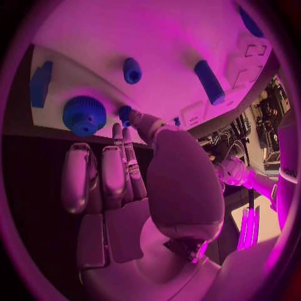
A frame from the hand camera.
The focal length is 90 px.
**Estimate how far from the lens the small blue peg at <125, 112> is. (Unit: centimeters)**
It's about 10.8 centimeters away.

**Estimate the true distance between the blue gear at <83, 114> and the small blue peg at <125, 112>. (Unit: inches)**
That's roughly 2.2 inches.

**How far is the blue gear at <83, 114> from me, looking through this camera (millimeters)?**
The camera is 80 millimeters from the blue gear at <83, 114>.

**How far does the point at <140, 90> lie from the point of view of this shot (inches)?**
Roughly 3.3 inches.

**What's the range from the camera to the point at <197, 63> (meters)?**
0.060 meters or so.

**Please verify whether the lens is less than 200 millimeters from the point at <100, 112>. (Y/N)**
Y

